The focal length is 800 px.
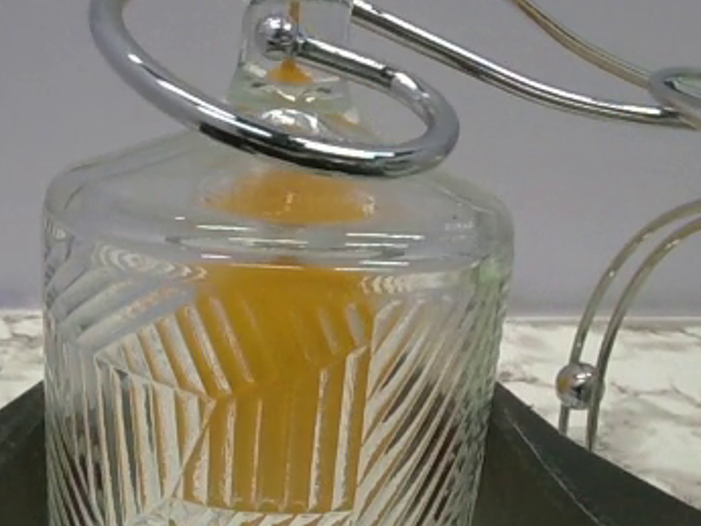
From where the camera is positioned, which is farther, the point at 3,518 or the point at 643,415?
the point at 643,415

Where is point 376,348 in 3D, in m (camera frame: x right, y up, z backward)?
(0.003, -0.011, -0.099)

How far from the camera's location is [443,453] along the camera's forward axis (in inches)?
4.41

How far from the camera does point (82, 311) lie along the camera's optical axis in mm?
98

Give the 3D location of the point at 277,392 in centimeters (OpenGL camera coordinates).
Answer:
(-0.9, -1.6, -9.6)

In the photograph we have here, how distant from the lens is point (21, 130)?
526 millimetres

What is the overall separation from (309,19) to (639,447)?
0.54 meters

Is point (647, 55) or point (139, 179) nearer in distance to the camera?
point (139, 179)

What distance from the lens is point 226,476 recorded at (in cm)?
9.8

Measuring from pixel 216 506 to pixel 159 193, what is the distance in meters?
0.04

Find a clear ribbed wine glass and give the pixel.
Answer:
(277, 468)

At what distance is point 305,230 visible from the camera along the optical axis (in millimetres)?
96

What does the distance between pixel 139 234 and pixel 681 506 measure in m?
0.07

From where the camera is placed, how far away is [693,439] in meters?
0.59

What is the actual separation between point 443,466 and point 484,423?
0.038 ft

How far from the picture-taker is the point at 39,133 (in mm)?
529

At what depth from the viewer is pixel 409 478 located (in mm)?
108

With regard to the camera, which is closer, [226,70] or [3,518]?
[3,518]
